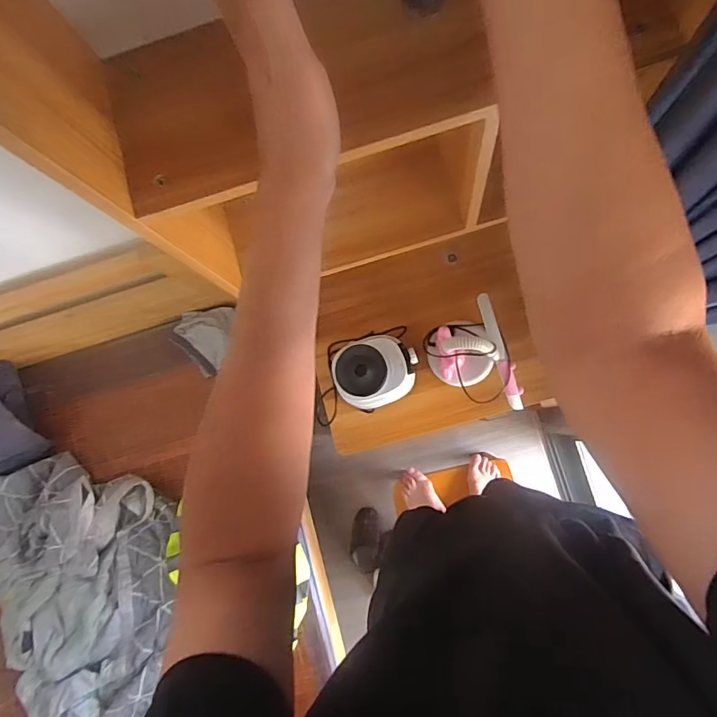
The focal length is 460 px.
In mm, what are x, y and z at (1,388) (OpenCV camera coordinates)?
(-1126, 98, 1509)

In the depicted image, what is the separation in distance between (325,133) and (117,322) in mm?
1454

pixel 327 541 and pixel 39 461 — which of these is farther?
pixel 327 541

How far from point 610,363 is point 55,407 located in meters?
1.708

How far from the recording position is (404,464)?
77.85 inches

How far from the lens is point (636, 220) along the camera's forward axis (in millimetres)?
234

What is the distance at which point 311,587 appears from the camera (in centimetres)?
145.3

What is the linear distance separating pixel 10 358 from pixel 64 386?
0.184 meters

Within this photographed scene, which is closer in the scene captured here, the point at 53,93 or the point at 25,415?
the point at 53,93

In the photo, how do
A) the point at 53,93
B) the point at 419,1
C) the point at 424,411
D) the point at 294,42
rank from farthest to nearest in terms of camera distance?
the point at 424,411, the point at 53,93, the point at 419,1, the point at 294,42

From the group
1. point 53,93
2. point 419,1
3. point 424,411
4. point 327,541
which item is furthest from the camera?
point 327,541

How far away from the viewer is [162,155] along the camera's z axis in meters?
0.534

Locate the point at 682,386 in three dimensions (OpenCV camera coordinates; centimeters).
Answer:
(15.4, 1.4, 21.2)

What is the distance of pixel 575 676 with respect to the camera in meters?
0.246

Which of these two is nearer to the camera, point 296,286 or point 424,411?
point 296,286

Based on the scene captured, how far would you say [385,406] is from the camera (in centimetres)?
119.4

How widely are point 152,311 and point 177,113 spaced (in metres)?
1.117

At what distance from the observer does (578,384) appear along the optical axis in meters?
0.263

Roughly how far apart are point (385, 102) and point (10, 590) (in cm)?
179.1

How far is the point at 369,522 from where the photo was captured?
1762 mm

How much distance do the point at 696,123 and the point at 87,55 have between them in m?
0.581

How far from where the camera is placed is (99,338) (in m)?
1.516

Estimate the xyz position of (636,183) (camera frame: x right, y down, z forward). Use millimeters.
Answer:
(143, -89, 232)
